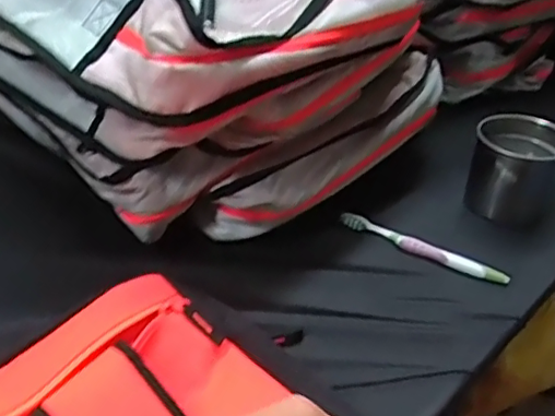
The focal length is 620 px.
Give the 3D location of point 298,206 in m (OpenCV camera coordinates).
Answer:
(0.022, -0.001, 0.636)

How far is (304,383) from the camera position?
49.0 cm

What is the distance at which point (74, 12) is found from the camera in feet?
1.956

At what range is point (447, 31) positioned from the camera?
1.013 meters

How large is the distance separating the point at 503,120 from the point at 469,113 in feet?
0.935

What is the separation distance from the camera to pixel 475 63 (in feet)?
3.083

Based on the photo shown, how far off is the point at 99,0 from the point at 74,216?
0.224 m

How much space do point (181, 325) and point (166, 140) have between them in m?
0.167

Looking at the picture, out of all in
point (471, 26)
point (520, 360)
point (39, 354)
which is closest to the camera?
point (39, 354)

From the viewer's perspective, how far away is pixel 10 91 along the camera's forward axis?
26.86 inches

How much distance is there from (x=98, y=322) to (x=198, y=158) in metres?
0.203

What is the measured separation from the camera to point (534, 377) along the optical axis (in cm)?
88.1

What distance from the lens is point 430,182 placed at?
0.862 metres

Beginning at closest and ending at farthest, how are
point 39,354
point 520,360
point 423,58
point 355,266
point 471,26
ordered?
point 39,354 < point 355,266 < point 423,58 < point 520,360 < point 471,26

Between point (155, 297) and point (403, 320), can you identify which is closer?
point (155, 297)

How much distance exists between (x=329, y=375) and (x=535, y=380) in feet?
1.689

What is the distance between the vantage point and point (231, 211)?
24.42 inches

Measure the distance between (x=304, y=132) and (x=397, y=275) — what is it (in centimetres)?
17.9

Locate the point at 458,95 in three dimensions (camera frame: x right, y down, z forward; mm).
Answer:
(287, -179, 985)

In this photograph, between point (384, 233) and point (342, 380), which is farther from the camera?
point (384, 233)

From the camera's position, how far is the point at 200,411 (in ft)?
1.483

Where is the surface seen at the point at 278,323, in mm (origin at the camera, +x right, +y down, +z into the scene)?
(0, 104, 554)

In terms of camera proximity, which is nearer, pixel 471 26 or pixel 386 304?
pixel 386 304
